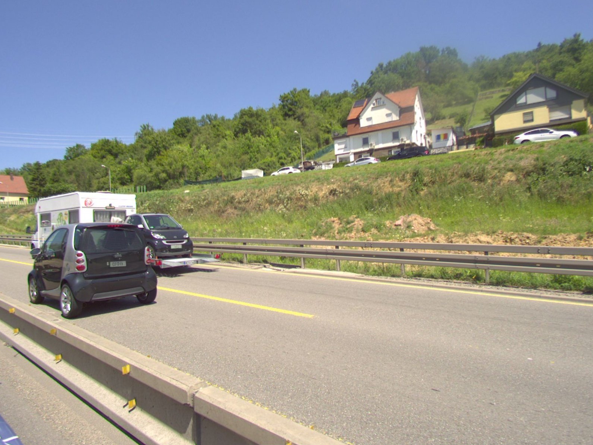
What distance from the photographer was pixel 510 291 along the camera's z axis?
305 inches

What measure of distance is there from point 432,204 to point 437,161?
31.4 ft

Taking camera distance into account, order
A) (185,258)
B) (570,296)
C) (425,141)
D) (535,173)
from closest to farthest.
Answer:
(185,258), (570,296), (535,173), (425,141)

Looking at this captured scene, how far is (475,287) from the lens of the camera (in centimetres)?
841

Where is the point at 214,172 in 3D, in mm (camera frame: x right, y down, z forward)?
(-15905, -9446, 70925)

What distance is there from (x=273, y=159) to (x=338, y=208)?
1581 inches

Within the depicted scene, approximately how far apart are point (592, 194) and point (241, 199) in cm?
2832

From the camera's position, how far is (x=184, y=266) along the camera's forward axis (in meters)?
5.96

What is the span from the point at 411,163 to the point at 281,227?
51.8ft

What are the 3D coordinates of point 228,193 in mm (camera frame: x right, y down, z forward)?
(-7923, -3267, 42877)

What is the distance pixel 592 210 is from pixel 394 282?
1797cm

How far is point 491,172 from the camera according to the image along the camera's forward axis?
28.2 m

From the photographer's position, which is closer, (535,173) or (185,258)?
(185,258)

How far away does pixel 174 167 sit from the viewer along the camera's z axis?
6953cm

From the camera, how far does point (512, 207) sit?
75.6ft

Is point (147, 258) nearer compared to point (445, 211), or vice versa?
point (147, 258)

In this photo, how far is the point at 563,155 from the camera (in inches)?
1082

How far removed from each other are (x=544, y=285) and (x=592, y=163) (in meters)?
21.7

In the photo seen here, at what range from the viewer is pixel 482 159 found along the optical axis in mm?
31543

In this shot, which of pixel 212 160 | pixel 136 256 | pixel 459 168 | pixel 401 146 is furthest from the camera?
pixel 212 160

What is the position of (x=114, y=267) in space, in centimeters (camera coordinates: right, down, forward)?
(-256, 62, 509)

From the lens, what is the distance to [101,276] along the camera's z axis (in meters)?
6.76
